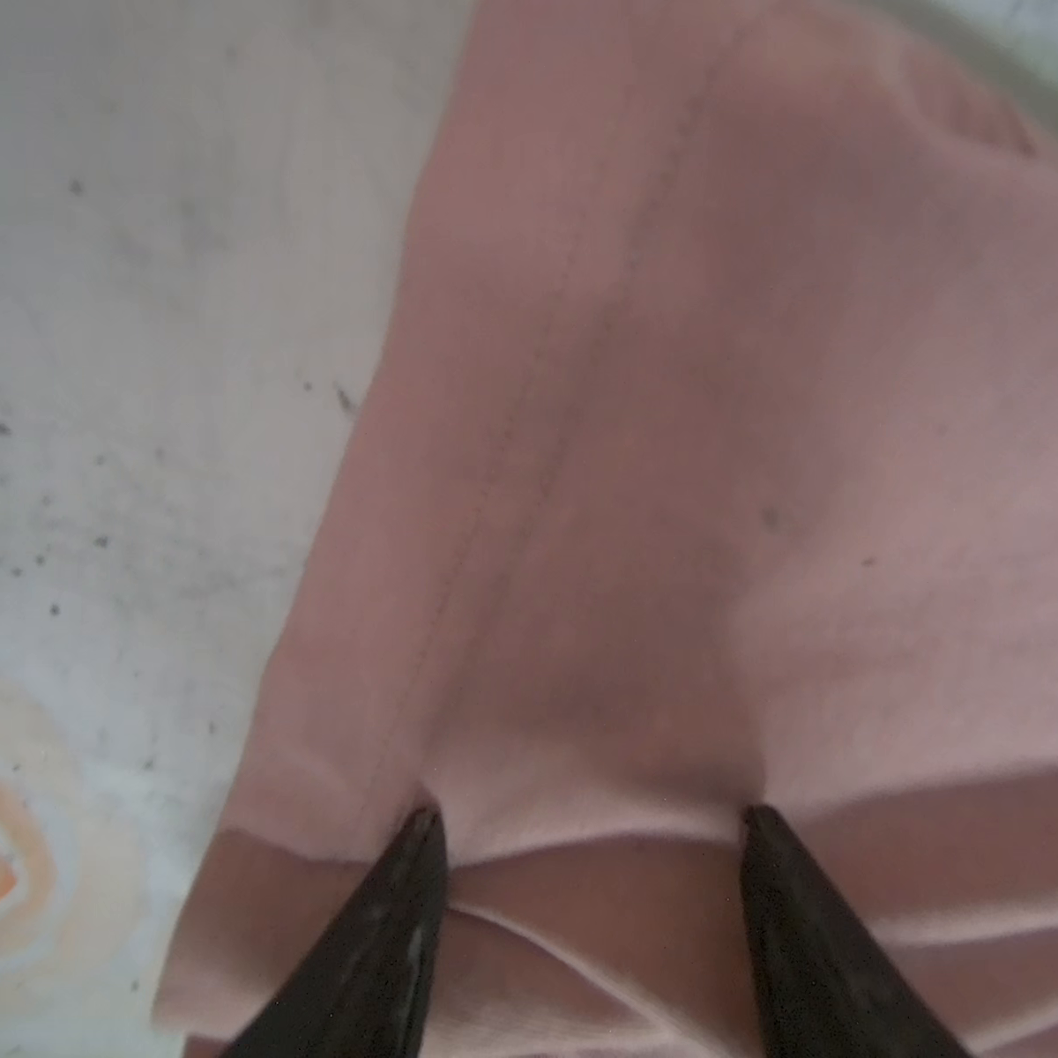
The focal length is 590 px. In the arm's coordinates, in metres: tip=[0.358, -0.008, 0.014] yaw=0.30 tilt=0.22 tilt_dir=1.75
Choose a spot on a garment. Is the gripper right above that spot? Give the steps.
Garment: at (868, 494)
Where the gripper would land: (592, 849)
Offset right in the picture ≈ 0.038 m
Offset up in the picture ≈ 0.055 m
Picture right, in the arm's axes = (cos(yaw), sin(yaw)) = (cos(0.30), sin(0.30)) = (0.955, 0.296)
Picture up, in the arm's axes = (-sin(yaw), cos(yaw)) = (-0.296, 0.955)
Move = offset right * picture right + offset up * picture up = 0.038 * (0.955, 0.296) + 0.055 * (-0.296, 0.955) = (0.020, 0.064) m
Goal = tip + move = (0.358, -0.008) + (0.020, 0.064) = (0.378, 0.056) m
Distance to move = sqrt(0.020^2 + 0.064^2) = 0.067 m
Lined up (within 0.02 m)? 0.067 >= 0.02, so no
